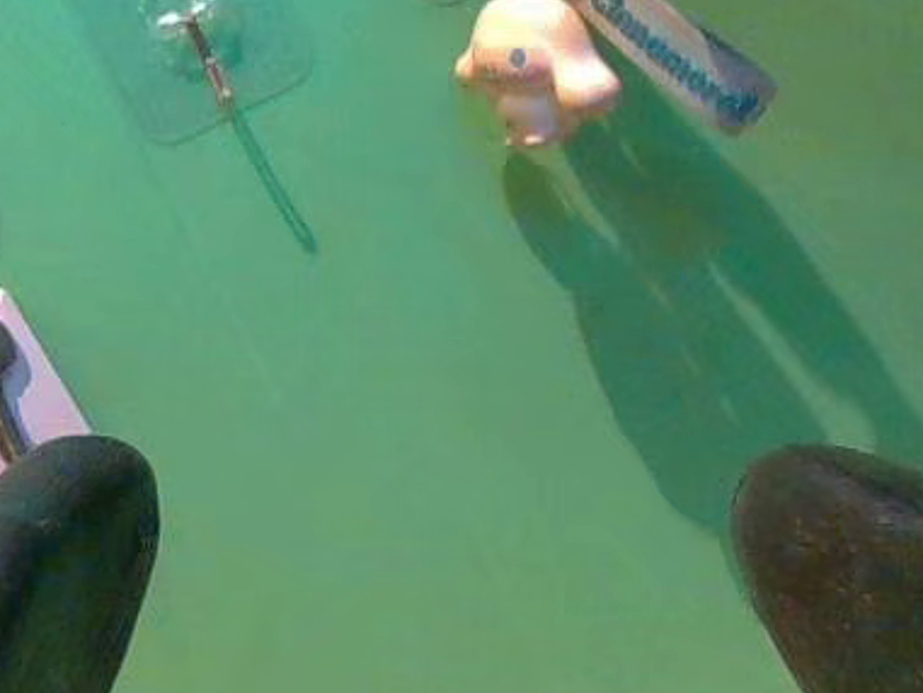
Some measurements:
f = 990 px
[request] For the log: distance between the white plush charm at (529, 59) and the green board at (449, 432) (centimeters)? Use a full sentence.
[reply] The direct distance between the white plush charm at (529, 59) and the green board at (449, 432) works out to 13.0 cm.
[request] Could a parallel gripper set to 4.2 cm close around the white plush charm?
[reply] Yes
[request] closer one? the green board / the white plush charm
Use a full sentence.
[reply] Between the green board and the white plush charm, the one that comes first in depth is the white plush charm.
